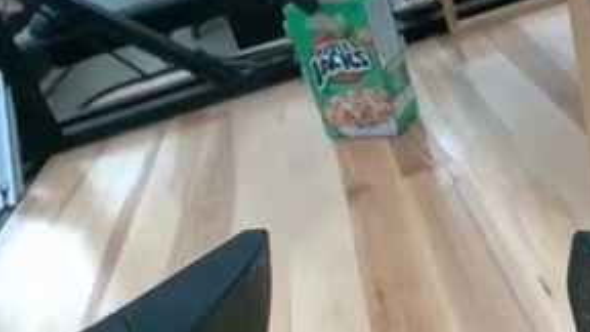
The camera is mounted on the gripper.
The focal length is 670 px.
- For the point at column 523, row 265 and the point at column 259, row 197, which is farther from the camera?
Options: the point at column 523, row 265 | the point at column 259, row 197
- the point at column 259, row 197
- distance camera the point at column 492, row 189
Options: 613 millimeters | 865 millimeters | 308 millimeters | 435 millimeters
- 435 millimeters
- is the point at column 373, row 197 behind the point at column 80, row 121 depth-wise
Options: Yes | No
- No
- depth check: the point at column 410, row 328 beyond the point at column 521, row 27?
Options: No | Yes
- No
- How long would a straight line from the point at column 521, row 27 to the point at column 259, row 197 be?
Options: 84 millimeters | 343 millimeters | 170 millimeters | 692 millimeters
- 343 millimeters
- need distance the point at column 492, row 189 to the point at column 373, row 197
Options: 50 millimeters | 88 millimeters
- 88 millimeters
